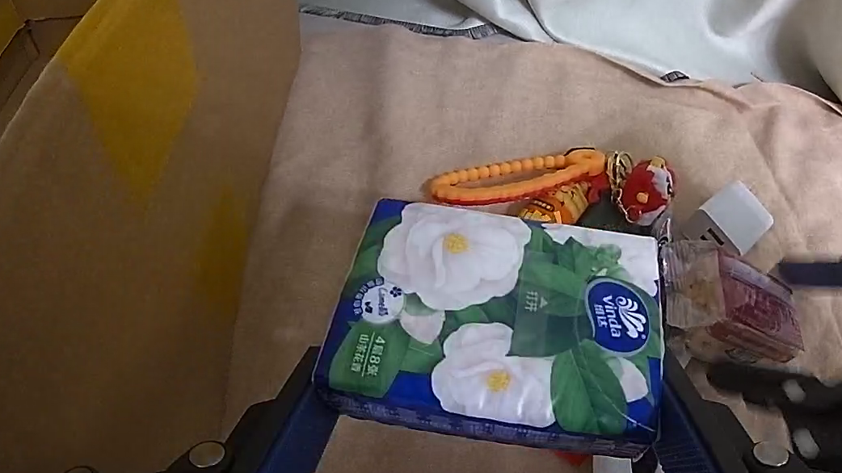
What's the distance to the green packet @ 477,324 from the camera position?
approximately 10.8 centimetres

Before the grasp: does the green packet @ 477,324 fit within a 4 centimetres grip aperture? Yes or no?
no

